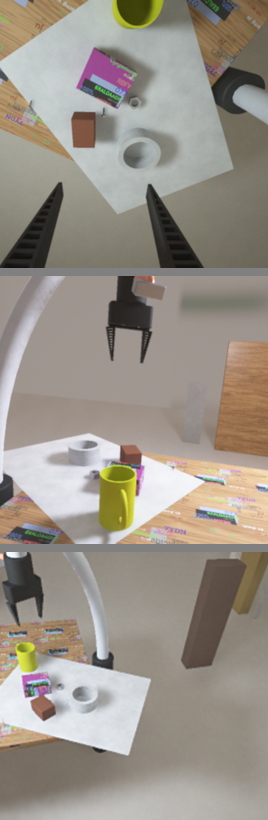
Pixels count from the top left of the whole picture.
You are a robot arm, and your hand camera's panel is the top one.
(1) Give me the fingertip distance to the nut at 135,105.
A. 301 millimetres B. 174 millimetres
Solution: A
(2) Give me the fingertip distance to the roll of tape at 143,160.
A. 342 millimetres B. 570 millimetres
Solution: A
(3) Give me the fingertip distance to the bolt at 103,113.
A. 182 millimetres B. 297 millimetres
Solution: B
